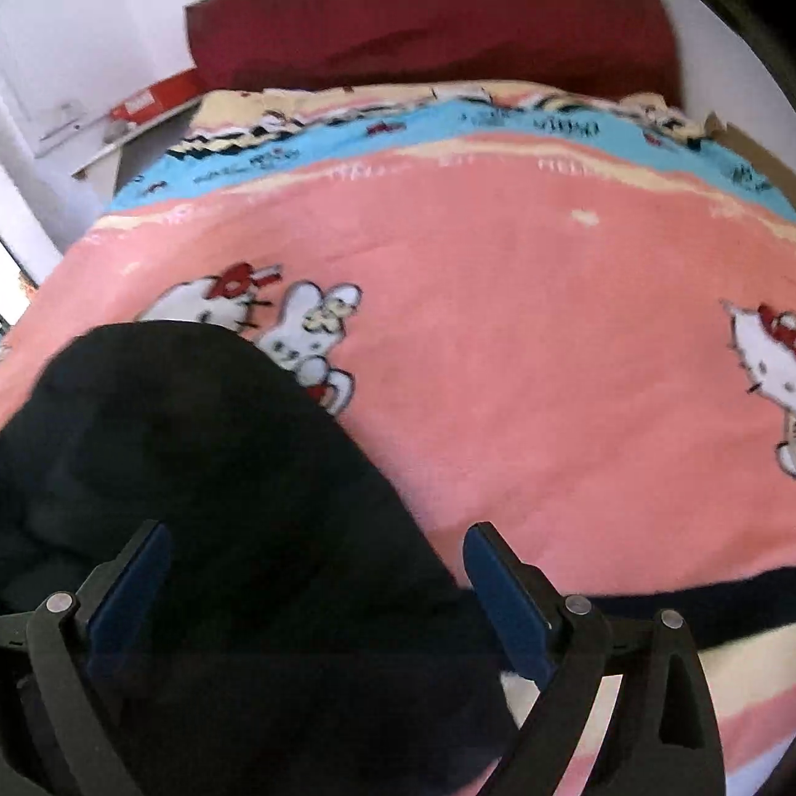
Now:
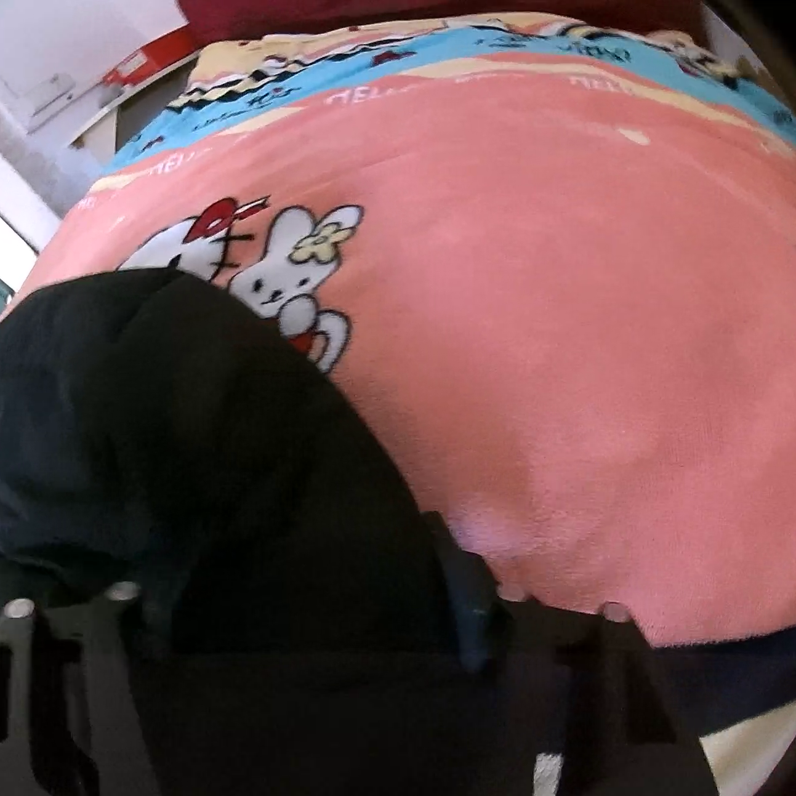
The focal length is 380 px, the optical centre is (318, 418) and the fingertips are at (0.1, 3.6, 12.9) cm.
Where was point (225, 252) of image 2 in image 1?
[248, 314]
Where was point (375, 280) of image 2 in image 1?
[373, 350]
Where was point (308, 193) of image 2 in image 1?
[316, 269]
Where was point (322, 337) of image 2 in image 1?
[332, 389]
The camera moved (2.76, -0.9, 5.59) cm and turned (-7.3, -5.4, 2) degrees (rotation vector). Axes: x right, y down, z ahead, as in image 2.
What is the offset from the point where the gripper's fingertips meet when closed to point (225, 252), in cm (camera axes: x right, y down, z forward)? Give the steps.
In image 1: (248, 314)
Lens distortion: too large to triangulate
Depth ≈ 22.7 cm
Right of the camera ≈ -6.1 cm
Down from the camera ≈ -10.9 cm
Offset = (right, down, depth) − fingertips = (-6.1, -10.9, 22.7) − (0.1, 3.6, 12.9) = (-6.2, -14.5, 9.8) cm
Between the fingers? no
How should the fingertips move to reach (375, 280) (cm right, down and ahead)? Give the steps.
In image 1: (373, 350)
Lens distortion: small
With the camera's turn undone = (373, 350) rotated by (7.3, 5.4, -2) degrees = (409, 294)
Parallax in x = 409 − 375 = 34 px
Pixels from centre = 409 − 318 = 91 px
Depth = (focal length × move right − pixels from centre × move ahead) / parallax = (380 × 2.76 − 91 × 5.59) / 34 = (1048.8 − 508.69) / 34 = 540.11 / 34 = 15.9 cm
Right of the camera ≈ 2.5 cm
Down from the camera ≈ -6.1 cm
Offset = (right, down, depth) − fingertips = (2.5, -6.1, 15.9) − (0.1, 3.6, 12.9) = (2.4, -9.7, 3.0) cm
Between the fingers? no
